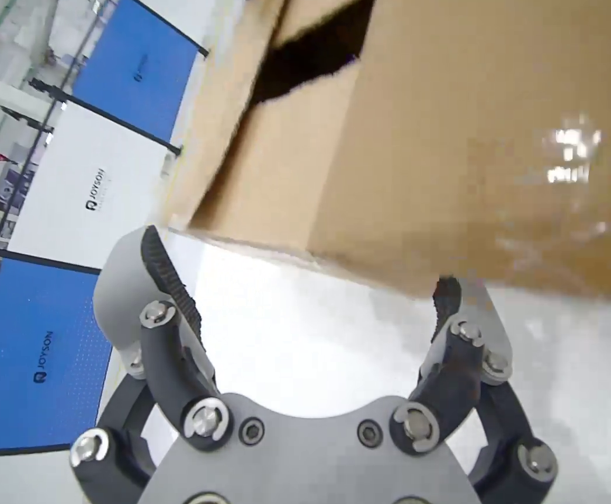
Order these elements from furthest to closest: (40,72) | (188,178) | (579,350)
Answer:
(40,72)
(188,178)
(579,350)

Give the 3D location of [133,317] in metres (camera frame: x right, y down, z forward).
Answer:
(-0.050, 0.019, 0.081)

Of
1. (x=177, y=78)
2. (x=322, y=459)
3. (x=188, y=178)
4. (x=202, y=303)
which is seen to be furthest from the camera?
(x=177, y=78)

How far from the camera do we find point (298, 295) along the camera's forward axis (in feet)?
1.169

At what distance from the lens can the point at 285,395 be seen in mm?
328

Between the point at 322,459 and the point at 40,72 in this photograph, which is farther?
the point at 40,72

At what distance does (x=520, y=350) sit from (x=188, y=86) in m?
3.948

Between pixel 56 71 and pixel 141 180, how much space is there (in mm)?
4089

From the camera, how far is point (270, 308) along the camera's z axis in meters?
0.387

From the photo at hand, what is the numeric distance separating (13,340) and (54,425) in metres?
0.748

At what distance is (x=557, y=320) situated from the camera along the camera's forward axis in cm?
18.0

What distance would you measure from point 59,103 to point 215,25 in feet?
7.399

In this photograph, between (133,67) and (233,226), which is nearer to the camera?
(233,226)

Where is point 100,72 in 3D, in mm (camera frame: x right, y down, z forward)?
(-2039, -1776, 2560)

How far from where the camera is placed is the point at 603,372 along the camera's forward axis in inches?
6.24

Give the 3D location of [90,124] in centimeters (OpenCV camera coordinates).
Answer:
(-203.7, -120.1, 249.9)

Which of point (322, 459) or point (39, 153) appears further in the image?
point (39, 153)

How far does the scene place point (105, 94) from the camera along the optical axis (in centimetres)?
259.1

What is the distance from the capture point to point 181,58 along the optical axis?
3.165 m

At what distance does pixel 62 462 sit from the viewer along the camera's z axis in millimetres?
2133

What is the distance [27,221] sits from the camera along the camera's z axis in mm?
2134

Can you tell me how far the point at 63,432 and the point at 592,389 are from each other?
3.208 metres

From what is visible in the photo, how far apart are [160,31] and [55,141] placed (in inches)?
72.10
